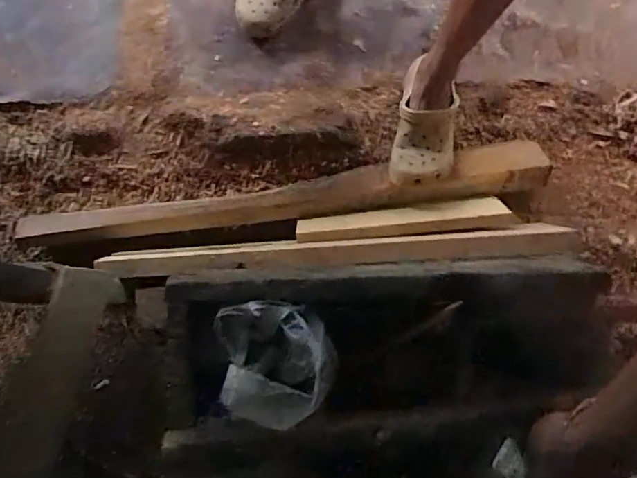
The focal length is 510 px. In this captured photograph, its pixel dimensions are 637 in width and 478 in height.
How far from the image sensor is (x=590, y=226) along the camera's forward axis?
3.415 feet

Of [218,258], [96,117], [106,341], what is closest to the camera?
[106,341]

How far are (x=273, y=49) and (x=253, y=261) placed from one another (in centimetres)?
44.0

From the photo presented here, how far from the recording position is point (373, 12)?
107.8 cm

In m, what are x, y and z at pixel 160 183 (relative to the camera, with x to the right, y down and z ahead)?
(-0.327, -0.114, 1.035)

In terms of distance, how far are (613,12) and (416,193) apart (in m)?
0.600

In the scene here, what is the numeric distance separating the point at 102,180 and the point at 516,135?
85.9 cm

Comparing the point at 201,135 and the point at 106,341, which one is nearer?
the point at 106,341

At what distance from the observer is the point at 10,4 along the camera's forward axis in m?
1.025

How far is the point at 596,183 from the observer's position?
1.053m

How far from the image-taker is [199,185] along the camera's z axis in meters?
1.042

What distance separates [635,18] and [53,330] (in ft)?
4.189

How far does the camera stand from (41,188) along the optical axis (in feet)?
3.394

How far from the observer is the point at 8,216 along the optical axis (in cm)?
103.0

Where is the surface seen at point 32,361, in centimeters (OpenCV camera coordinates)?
(-42.4, 18.2, 73.8)

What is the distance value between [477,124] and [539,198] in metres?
0.196

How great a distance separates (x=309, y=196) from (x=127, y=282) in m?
0.371

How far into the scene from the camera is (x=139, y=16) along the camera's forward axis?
1.072 metres

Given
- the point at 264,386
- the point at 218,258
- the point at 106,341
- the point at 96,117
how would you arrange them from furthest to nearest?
the point at 96,117 → the point at 218,258 → the point at 106,341 → the point at 264,386

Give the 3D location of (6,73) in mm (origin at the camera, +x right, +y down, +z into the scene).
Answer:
(-637, -339, 1015)

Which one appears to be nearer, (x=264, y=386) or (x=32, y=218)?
(x=264, y=386)

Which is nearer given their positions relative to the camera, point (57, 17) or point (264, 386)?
point (264, 386)

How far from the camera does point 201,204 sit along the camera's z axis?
1027 mm
